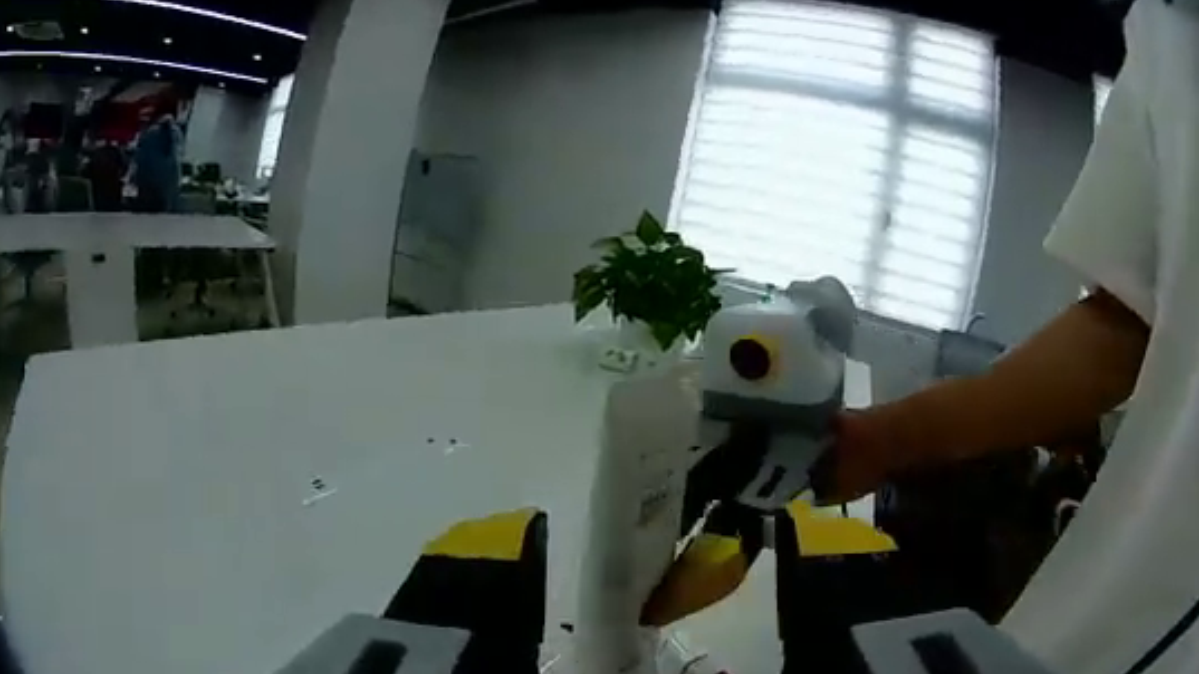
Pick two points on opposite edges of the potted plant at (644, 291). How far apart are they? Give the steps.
Real span ≈ 26.6 cm
Edges: (619, 328), (681, 241)
Apparent span = √((681 - 619)² + (328 - 241)²) = 107 px
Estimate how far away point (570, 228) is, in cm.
294.1
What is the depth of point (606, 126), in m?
2.823
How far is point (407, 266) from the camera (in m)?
3.428
